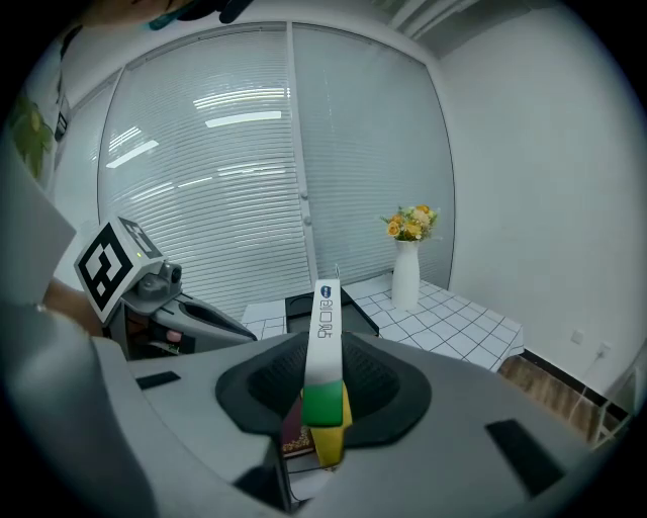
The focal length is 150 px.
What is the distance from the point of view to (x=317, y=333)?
10.4 cm

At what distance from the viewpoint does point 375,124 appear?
642 millimetres

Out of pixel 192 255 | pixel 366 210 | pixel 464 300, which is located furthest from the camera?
pixel 366 210

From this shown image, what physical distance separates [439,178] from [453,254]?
2.067ft

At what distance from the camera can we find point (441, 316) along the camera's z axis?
15.82 inches

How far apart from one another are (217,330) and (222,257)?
57.1cm

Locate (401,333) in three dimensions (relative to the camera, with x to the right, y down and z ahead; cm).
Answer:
(21.7, 21.3, 37.6)

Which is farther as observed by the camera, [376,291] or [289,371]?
[376,291]

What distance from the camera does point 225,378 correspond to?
4.3 centimetres

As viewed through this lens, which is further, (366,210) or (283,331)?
(366,210)

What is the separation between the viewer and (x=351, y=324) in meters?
0.365

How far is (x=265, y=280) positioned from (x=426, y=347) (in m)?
0.629

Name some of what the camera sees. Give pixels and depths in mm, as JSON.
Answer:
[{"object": "grip", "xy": [376, 382], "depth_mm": 62}]

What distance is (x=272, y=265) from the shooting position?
64.3 centimetres

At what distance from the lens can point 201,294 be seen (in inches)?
22.53

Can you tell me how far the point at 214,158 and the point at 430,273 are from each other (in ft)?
4.632

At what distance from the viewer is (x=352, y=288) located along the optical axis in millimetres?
682

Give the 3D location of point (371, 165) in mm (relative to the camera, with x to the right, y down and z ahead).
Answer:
(237, -466, 683)
